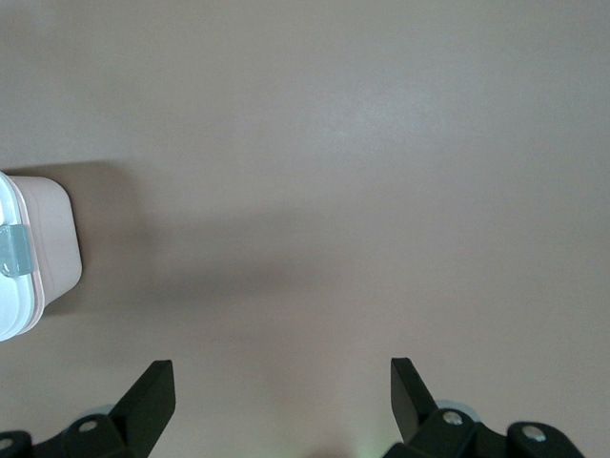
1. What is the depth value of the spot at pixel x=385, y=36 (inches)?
21.8 inches
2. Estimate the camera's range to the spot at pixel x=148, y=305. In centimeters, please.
65.3 centimeters
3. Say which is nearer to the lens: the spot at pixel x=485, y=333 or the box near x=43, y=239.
the box near x=43, y=239
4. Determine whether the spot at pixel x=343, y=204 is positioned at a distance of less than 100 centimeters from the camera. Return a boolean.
true
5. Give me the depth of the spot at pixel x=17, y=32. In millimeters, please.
570 millimeters
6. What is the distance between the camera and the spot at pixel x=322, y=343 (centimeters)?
65.5 centimeters
